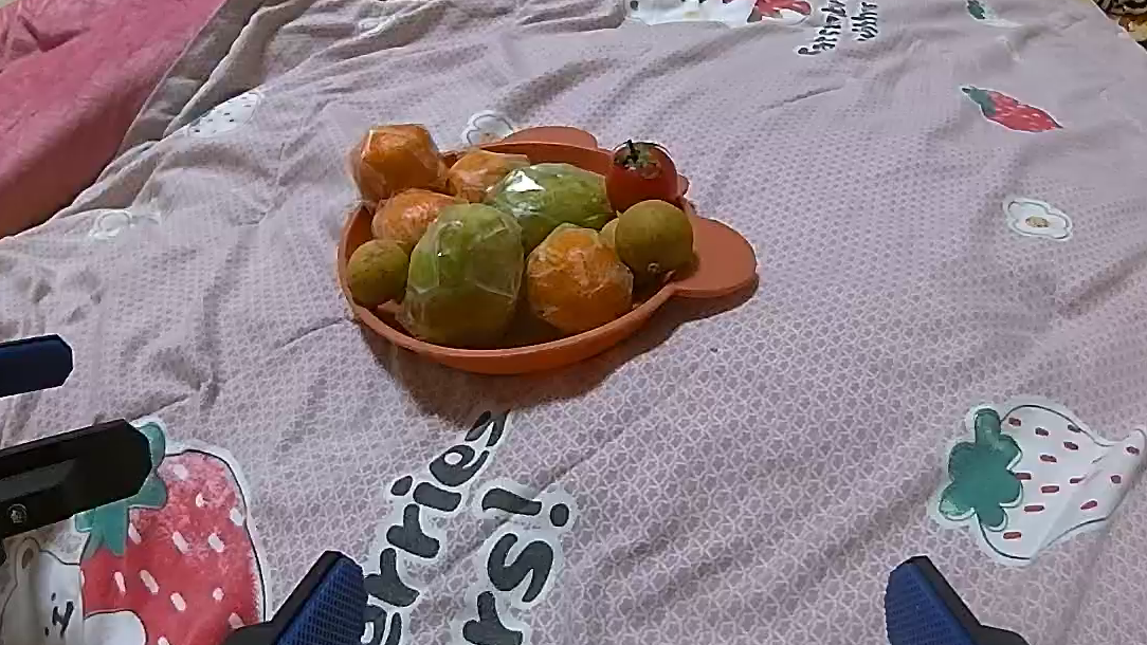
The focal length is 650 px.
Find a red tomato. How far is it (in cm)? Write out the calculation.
Position in the image: (640, 174)
Edges: (607, 178), (675, 169)
Size in pixels = sqrt((675 - 607)^2 + (178 - 169)^2) = 69 px
Real size: about 2.5 cm
Depth = focal length * real size / size in pixels = 650 * 2.5 / 69 = 23.6 cm
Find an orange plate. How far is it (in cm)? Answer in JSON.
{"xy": [723, 270], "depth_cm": 21.4}
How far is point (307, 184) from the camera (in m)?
0.300
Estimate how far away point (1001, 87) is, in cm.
35.4
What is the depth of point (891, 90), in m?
0.336
